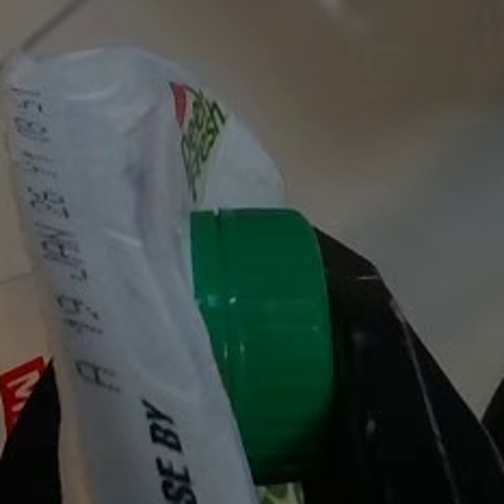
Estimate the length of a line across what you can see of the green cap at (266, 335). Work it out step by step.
Physical size ~ 2.5 cm
Edge pixels: (252, 209), (283, 484)
Apparent size = sqrt((283 - 252)**2 + (484 - 209)**2) = 277 px
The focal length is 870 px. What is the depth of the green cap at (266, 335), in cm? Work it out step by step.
Depth = focal length * physical size / apparent size = 870 * 2.5 / 277 = 7.9 cm
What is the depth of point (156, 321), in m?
0.068
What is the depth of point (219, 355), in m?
0.073
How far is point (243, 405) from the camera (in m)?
0.073
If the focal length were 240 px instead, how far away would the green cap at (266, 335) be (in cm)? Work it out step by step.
Depth = focal length * physical size / apparent size = 240 * 2.5 / 277 = 2.2 cm
